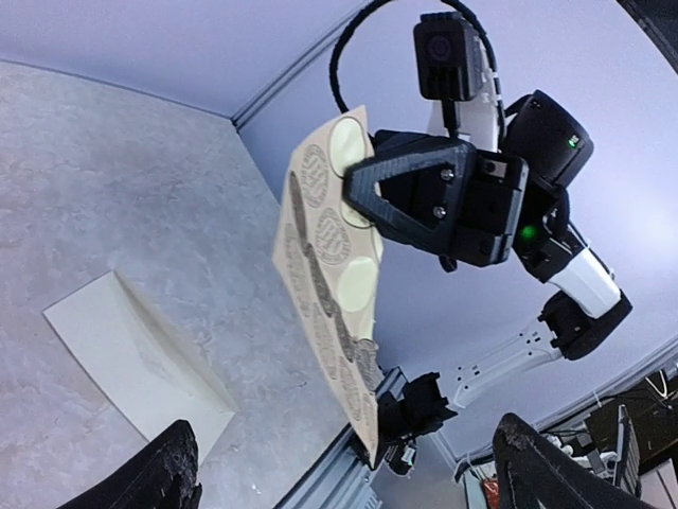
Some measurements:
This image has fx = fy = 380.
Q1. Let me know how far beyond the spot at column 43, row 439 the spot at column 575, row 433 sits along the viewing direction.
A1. around 43.3 cm

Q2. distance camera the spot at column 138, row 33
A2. around 50.6 cm

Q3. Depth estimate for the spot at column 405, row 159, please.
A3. around 16.9 cm

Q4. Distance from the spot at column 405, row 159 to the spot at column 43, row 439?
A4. around 34.5 cm

